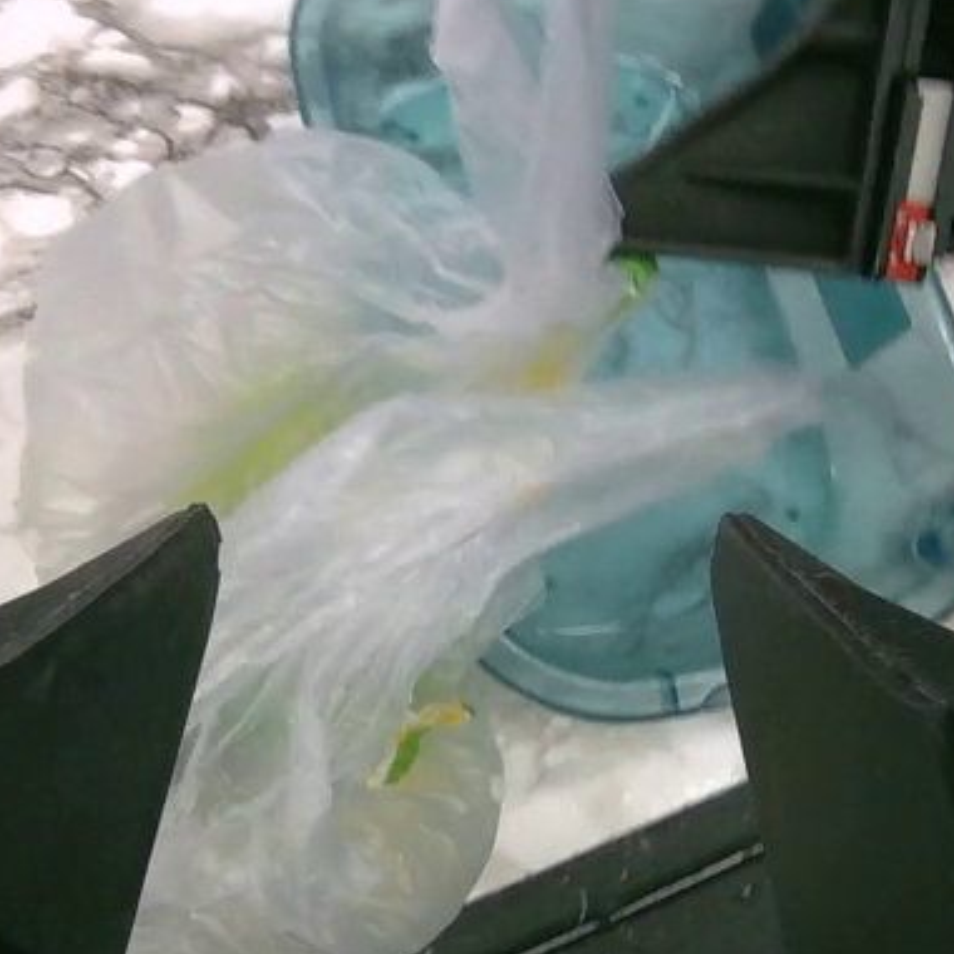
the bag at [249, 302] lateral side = left
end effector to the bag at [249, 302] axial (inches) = 5
